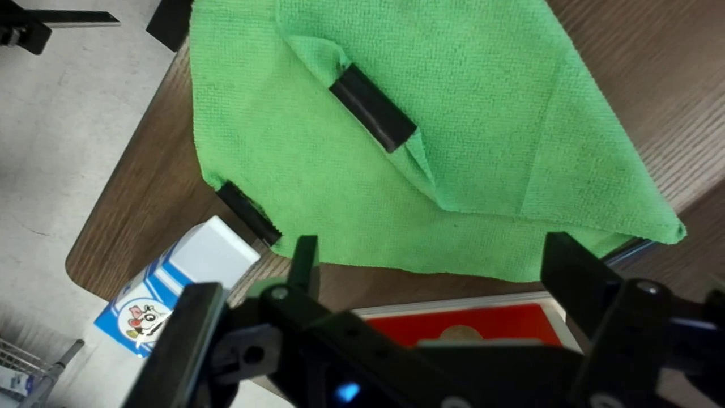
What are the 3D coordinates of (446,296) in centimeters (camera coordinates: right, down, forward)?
(5.7, 6.2, 28.5)

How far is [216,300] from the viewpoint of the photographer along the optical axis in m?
0.11

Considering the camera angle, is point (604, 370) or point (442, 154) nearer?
point (604, 370)

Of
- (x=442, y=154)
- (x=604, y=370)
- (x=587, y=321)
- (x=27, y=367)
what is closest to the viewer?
(x=604, y=370)

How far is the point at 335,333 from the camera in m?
0.09

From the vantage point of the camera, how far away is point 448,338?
22.8 centimetres

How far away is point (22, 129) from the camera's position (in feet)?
3.32

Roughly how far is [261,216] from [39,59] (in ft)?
3.32

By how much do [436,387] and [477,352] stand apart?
25mm

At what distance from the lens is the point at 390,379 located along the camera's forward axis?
0.07m

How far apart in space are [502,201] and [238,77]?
166 millimetres

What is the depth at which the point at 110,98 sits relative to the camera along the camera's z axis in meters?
0.96

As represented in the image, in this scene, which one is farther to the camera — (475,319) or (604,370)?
(475,319)

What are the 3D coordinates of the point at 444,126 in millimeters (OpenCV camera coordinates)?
(45, -44, 230)

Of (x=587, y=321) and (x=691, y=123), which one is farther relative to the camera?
(x=691, y=123)

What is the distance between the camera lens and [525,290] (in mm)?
277

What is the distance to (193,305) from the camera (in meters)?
0.10

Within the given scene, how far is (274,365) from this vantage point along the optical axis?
0.12 meters

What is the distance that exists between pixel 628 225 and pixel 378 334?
0.686 ft

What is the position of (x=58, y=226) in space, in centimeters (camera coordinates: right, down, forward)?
(-81.8, 5.7, 111.6)

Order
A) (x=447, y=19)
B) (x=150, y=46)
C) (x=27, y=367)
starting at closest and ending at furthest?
1. (x=447, y=19)
2. (x=150, y=46)
3. (x=27, y=367)

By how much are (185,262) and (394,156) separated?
0.13 m

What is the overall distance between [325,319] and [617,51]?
210 millimetres
